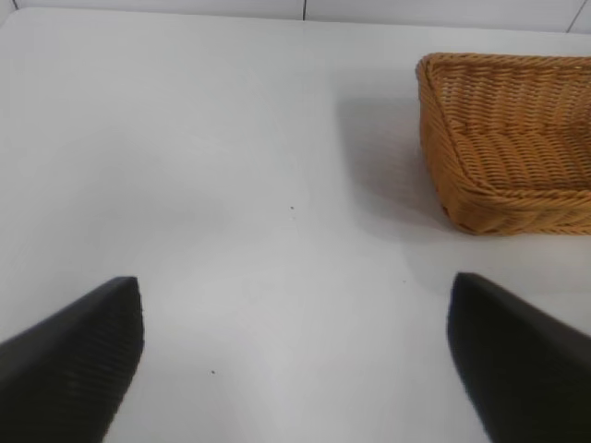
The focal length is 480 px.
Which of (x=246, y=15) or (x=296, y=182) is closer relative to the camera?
(x=296, y=182)

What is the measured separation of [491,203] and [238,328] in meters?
0.216

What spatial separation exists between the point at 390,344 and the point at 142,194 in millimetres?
261

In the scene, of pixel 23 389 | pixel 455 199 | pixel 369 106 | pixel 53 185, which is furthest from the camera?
pixel 369 106

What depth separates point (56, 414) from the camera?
0.083 m

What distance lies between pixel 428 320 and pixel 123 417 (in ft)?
0.783

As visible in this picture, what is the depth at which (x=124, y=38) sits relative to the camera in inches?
23.82

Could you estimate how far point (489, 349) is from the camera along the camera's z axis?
0.339 ft

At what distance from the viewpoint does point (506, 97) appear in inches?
20.16

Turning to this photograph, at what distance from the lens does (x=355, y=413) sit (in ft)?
1.113

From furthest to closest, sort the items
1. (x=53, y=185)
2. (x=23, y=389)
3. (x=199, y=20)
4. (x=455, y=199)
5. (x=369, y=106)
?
(x=199, y=20) → (x=369, y=106) → (x=53, y=185) → (x=455, y=199) → (x=23, y=389)

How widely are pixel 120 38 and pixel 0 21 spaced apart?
5.94 inches

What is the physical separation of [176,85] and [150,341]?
315 millimetres

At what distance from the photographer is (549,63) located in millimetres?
491

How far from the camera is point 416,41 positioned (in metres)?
0.656

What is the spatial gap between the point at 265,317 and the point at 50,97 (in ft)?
1.166

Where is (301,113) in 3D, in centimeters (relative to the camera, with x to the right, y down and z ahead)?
(0.0, -10.9, 54.4)

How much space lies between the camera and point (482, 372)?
0.350 ft

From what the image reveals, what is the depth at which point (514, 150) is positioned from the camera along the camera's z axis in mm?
509

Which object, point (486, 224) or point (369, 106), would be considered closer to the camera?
point (486, 224)

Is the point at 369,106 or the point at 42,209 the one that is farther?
the point at 369,106

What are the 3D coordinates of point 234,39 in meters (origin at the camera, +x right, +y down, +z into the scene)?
(-0.088, -0.222, 0.625)

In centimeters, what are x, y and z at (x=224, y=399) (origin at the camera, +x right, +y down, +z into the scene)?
(-5.4, 13.4, 33.8)
